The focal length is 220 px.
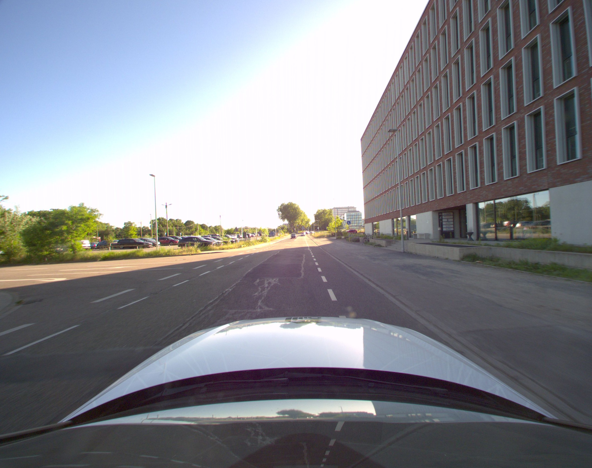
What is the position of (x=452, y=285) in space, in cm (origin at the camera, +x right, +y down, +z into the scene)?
(417, 142, 606)

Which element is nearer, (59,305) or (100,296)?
(59,305)

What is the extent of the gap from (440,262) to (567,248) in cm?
390

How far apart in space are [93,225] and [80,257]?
417 cm

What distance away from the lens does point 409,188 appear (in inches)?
994

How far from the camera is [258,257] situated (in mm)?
15237

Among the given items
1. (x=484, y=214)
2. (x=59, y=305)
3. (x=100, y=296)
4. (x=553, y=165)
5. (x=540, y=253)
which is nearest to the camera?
(x=59, y=305)

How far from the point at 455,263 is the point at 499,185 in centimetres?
712

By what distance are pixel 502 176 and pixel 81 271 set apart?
25735 mm

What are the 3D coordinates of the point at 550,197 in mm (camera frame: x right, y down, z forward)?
(11661, -1636, 10312)

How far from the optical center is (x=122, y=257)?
21757 millimetres

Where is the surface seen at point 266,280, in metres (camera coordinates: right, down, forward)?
(-1.11, 1.56, 7.28)

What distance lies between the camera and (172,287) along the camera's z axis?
24.2 feet

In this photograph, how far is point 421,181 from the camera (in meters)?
22.5

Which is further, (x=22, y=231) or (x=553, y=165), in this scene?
(x=22, y=231)

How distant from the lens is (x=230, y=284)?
22.7 feet

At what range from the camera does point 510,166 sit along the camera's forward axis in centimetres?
1253

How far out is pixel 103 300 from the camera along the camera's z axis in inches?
248

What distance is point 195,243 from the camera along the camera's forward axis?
25.6m

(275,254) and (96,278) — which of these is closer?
(96,278)

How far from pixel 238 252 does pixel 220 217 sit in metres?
55.9

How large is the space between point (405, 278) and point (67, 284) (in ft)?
44.0

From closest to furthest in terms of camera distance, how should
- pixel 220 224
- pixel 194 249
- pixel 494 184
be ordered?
1. pixel 494 184
2. pixel 194 249
3. pixel 220 224
